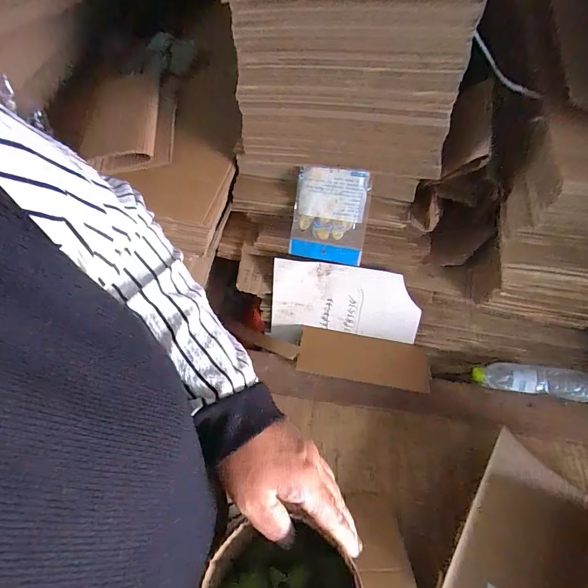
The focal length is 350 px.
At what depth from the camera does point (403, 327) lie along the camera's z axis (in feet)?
2.47

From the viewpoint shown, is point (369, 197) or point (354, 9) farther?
point (369, 197)

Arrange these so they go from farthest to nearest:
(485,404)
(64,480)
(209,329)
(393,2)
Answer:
(485,404) > (393,2) > (209,329) > (64,480)

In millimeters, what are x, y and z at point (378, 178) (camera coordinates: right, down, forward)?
(143, -195, 597)

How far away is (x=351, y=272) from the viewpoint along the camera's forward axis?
0.72m

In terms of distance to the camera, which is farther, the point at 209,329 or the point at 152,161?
the point at 152,161

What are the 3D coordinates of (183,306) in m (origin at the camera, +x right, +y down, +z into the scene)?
(-0.093, 0.011, 0.297)

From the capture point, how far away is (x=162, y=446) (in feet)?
0.75

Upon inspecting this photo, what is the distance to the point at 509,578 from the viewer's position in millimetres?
516

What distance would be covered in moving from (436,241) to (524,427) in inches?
15.15

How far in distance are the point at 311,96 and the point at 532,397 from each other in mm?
686

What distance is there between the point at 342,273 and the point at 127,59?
0.75 m

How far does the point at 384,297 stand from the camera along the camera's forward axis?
0.73 m

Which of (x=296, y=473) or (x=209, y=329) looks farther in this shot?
(x=209, y=329)

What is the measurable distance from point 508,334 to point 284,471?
638 mm

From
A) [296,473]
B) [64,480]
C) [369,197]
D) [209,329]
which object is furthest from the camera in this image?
[369,197]

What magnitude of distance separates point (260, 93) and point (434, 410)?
63.6 cm

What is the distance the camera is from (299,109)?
552mm

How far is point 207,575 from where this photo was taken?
256mm

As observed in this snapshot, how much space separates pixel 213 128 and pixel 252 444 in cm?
88.5

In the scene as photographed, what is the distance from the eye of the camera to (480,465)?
0.62 meters

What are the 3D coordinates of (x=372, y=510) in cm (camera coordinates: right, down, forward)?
(12.8, 35.1, 57.0)

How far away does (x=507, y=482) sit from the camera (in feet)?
1.88
